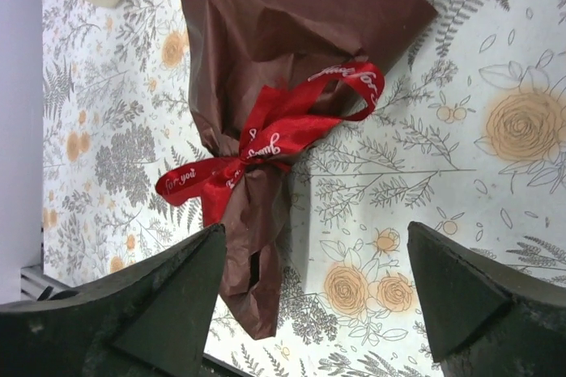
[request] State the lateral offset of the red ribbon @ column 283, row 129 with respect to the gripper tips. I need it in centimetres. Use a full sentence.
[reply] With respect to the gripper tips, the lateral displacement of the red ribbon @ column 283, row 129 is 2.3 centimetres left.
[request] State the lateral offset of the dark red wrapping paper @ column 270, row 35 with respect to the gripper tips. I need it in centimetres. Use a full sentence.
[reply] With respect to the gripper tips, the lateral displacement of the dark red wrapping paper @ column 270, row 35 is 3.0 centimetres left.
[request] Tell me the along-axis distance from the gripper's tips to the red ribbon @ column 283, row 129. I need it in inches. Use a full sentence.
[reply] The approach-axis offset between the TCP and the red ribbon @ column 283, row 129 is 3.8 inches.
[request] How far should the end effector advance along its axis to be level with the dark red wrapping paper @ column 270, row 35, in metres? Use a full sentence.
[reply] For the fingertips to be even with the dark red wrapping paper @ column 270, row 35, the arm must advance 0.138 metres.
